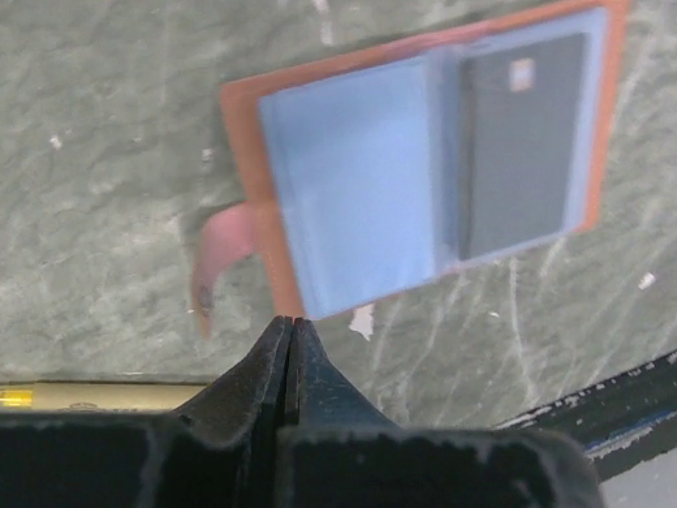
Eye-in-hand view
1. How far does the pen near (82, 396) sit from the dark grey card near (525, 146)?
Around 8.1 in.
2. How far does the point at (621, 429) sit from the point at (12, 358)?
Around 15.0 in.
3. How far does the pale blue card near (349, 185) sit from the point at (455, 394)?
Around 5.9 in.
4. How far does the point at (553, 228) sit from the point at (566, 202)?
Around 0.5 in.
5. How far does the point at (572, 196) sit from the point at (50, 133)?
Around 8.4 in.
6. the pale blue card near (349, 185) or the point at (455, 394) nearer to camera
The pale blue card near (349, 185) is nearer the lens.
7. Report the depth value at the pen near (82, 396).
Looks like 7.6 in.
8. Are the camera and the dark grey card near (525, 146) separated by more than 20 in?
No.
